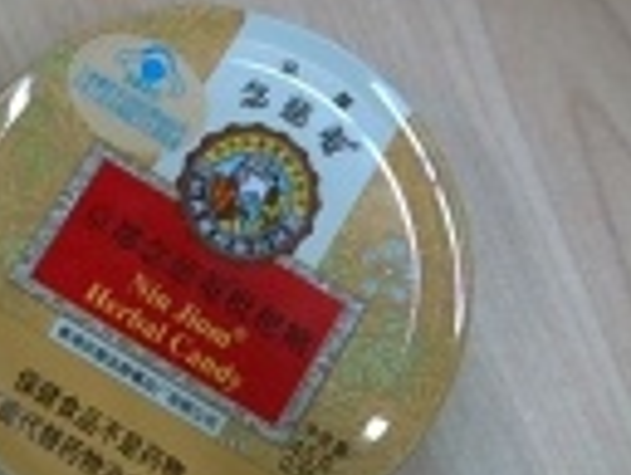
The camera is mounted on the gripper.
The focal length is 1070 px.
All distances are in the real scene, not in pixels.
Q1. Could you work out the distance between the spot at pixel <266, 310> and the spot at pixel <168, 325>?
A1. Straight line: 1.3 cm.

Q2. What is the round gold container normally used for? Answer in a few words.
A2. Holding herbal candy

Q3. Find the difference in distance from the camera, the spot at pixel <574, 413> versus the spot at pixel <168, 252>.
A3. My estimate is 2.9 cm.

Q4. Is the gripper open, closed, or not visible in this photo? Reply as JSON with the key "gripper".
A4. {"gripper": "not visible"}

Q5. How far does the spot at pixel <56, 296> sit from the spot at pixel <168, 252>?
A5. Just about 1.5 cm.

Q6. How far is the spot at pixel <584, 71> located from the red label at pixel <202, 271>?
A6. About 7.3 cm.

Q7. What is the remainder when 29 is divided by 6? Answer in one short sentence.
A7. The remainder is 5.

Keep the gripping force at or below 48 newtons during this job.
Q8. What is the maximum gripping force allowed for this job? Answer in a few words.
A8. 48 newtons

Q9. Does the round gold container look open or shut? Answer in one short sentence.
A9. The container looks shut.

